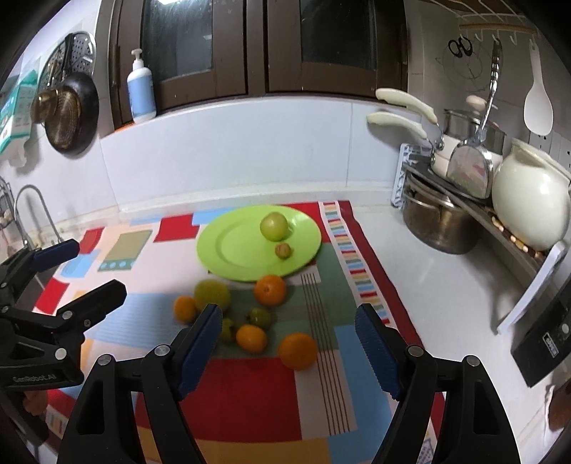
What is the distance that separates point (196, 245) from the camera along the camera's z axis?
0.399m

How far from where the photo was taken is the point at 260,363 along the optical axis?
0.221m

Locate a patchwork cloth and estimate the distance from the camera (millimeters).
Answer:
(246,388), 195 millimeters

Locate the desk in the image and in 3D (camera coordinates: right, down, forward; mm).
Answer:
(435, 281), at (248, 62, 309)

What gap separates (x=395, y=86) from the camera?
0.401 metres

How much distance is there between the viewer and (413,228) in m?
0.412

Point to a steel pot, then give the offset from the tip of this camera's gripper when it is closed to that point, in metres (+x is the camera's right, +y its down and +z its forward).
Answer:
[439,225], offset (0.285, -0.075, 0.217)

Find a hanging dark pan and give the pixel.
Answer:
(72, 114)

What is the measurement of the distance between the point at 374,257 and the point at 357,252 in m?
0.032

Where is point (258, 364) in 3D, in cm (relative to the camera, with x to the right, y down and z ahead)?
(-3.4, 13.4, 22.0)

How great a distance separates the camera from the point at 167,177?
434 mm

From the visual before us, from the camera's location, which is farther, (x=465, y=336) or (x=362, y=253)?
(x=362, y=253)

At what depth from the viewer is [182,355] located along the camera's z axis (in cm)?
6.9

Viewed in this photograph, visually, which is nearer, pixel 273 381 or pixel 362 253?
pixel 273 381

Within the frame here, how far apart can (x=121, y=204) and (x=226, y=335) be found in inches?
18.88

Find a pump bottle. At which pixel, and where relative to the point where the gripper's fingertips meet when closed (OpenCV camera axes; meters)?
(142, 89), offset (-0.317, -0.372, 0.174)

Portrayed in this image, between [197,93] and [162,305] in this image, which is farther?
[197,93]

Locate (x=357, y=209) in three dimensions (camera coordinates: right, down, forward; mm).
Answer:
(162, -84, 497)

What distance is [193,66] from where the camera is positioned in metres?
0.345

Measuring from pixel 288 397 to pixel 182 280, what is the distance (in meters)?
0.242

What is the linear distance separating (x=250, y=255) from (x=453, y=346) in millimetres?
349

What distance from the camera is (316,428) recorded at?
159mm

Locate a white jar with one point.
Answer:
[531,203]
